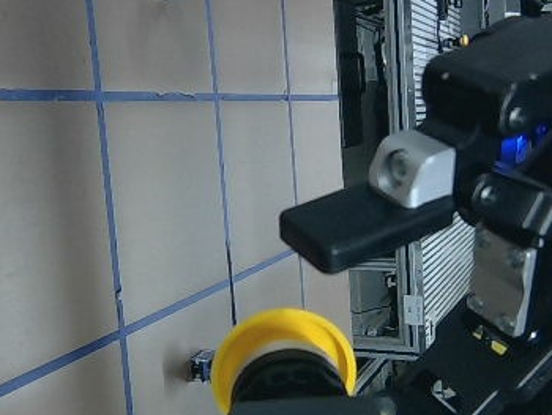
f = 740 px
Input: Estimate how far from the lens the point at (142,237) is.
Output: 778 mm
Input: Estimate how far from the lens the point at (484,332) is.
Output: 254 mm
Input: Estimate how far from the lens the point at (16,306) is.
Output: 611 mm
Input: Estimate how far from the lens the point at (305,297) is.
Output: 1195 mm
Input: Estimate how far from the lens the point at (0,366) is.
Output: 596 mm
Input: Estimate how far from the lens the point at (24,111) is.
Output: 620 mm
